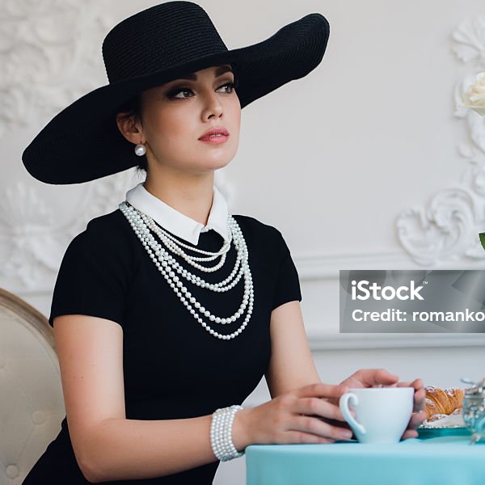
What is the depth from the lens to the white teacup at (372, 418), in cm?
230.8
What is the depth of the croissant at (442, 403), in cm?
269.6
